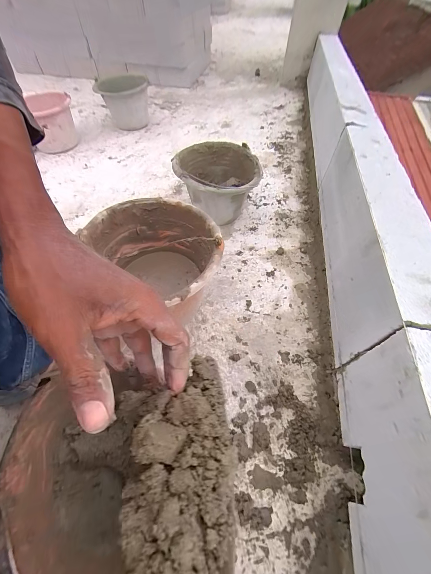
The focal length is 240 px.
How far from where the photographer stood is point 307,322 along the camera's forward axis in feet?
1.890

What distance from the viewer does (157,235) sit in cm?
58.1

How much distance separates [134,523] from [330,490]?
381 mm

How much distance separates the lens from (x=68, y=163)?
3.180 feet

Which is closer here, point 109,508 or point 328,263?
point 109,508

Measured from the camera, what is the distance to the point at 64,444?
1.196ft

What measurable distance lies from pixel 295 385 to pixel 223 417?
13.64 inches

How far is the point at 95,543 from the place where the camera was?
0.307 metres

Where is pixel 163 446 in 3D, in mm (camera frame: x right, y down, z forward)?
(-36, 110, 169)

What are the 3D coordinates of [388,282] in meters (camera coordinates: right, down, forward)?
(0.249, -0.007, 0.350)

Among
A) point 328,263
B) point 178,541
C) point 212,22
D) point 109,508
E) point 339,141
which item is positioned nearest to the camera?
point 178,541

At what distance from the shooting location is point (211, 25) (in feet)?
5.515

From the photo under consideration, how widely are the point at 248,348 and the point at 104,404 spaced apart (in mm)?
415

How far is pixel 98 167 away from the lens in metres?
0.937

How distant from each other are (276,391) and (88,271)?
443mm

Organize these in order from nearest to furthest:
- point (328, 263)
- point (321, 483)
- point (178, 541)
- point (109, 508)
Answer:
point (178, 541) → point (109, 508) → point (321, 483) → point (328, 263)

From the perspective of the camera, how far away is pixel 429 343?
28.8cm

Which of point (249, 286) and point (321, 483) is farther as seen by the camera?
point (249, 286)

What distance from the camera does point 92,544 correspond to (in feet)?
1.003

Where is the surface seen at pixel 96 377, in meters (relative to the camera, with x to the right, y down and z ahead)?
(-0.076, 0.058, 0.156)

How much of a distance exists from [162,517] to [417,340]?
0.315m

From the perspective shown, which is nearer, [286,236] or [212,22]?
[286,236]

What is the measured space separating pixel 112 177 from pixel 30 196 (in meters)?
0.859
